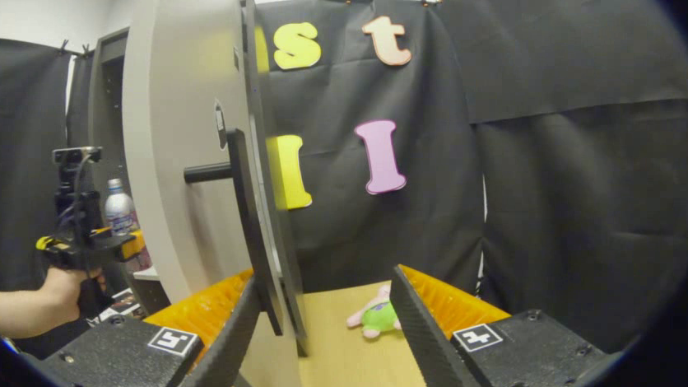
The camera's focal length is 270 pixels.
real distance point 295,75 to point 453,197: 90.0 cm.
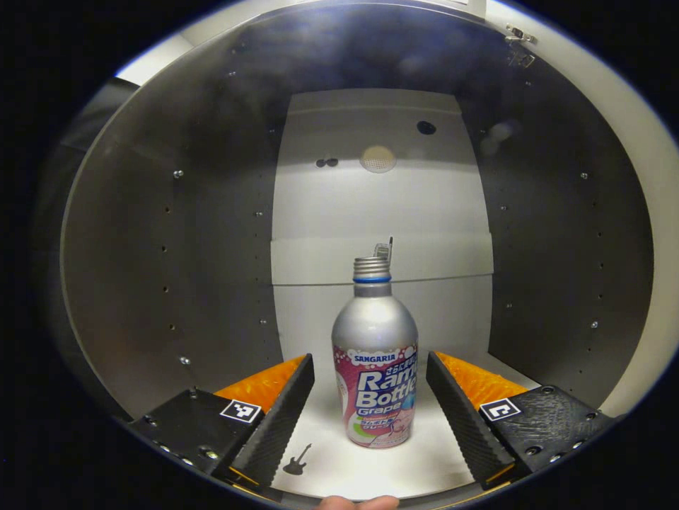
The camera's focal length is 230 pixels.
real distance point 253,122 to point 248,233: 17.7 cm.
